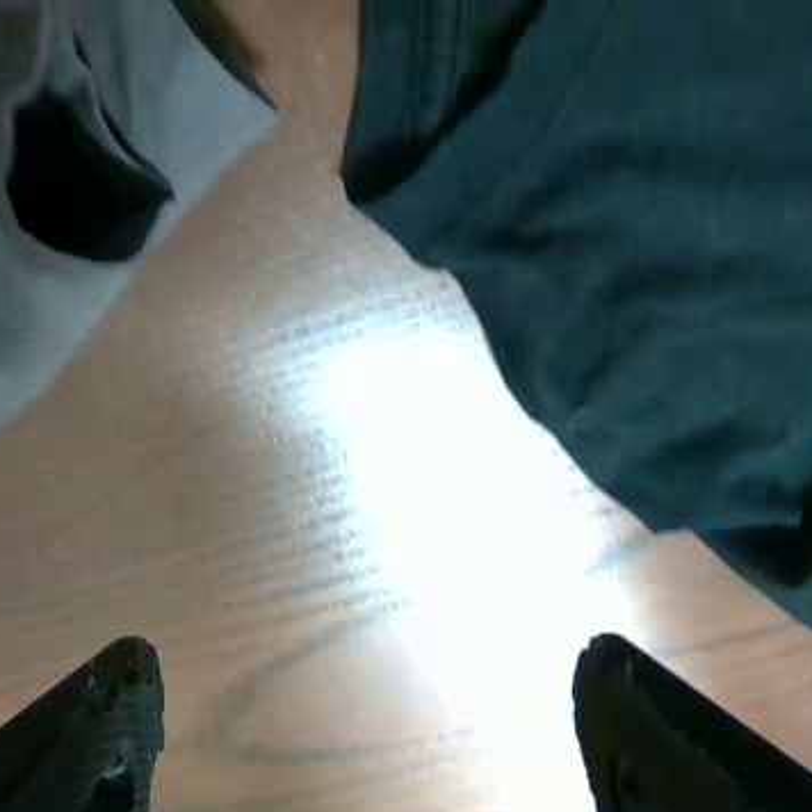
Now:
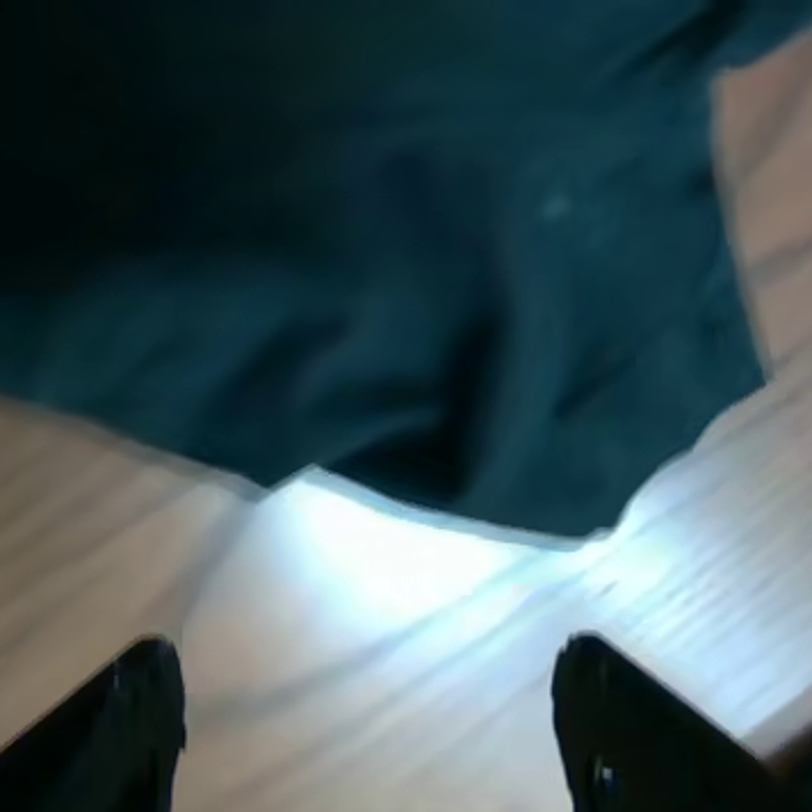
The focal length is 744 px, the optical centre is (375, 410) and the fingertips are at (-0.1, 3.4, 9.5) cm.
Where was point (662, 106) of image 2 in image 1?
out of view
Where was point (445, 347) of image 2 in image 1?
out of view
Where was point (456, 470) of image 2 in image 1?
[802, 565]
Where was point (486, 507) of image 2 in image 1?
[802, 596]
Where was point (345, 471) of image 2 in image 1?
[715, 537]
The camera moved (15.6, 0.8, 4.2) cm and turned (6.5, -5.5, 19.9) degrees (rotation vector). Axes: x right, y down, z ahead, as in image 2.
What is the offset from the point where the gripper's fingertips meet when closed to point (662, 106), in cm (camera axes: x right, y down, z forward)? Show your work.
Same point in image 1: out of view, so can't triangulate
Depth ~ 17.8 cm
Right of the camera = (x - centre x) * depth / focal length = (662 - 375) * 17.8 / 744 = 6.9 cm
Down from the camera = (y - centre y) * depth / focal length = (106 - 410) * 17.8 / 744 = -7.3 cm
From the fingertips = (right, down, depth) - fingertips = (6.9, -7.3, 17.8) - (-0.1, 3.4, 9.5) = (7.0, -10.7, 8.3) cm
Between the fingers? no
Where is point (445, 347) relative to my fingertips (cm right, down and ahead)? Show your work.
Same point in image 1: out of view, so can't triangulate
Depth ~ 18.4 cm
Right of the camera = (x - centre x) * depth / focal length = (445 - 375) * 18.4 / 744 = 1.7 cm
Down from the camera = (y - centre y) * depth / focal length = (347 - 410) * 18.4 / 744 = -1.6 cm
From the fingertips = (right, down, depth) - fingertips = (1.7, -1.6, 18.4) - (-0.1, 3.4, 9.5) = (1.8, -5.0, 8.9) cm
Between the fingers? no
